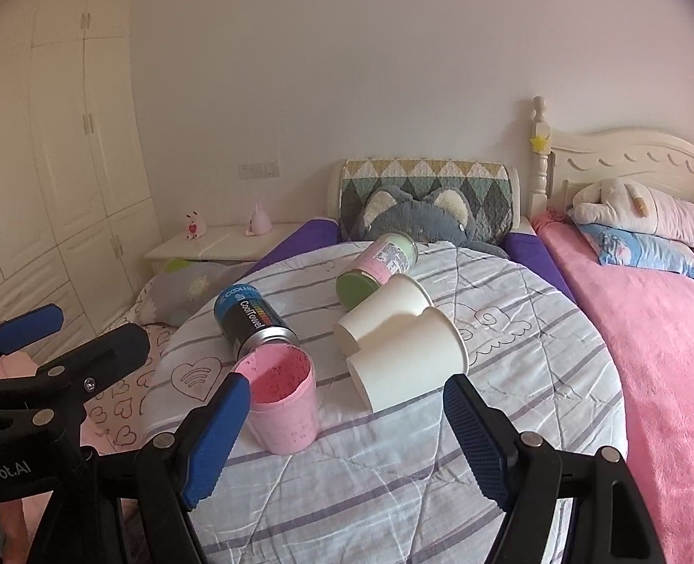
When you look at this photo, can you tell me which of the two, the point at [406, 65] or the point at [179, 263], is positioned farther away from the camera that took it?
1: the point at [179, 263] 2: the point at [406, 65]
Answer:
1
Determine whether the point at [261, 281] is positioned at a distance of less than 0.9 m from the camera.
1: Yes 2: No
Answer:
1
camera to the point at [313, 133] distance pls
1: 1.32 m 2: 2.38 m
Answer:
1
From this vantage point, how far off is the point at [331, 236]?
1: 0.78 m 2: 1.14 m
Answer:
2
For the log: distance between the point at [452, 229] and the point at [406, 65]?
1: 6.76 m 2: 3.23 m 3: 1.54 m 4: 0.74 m
Answer:
4
